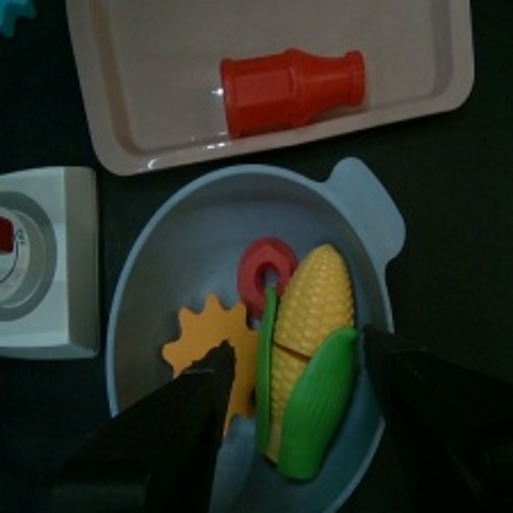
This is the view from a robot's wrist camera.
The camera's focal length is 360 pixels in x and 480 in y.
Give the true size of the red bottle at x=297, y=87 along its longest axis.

0.079 m

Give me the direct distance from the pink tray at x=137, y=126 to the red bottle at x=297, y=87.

0.096 m

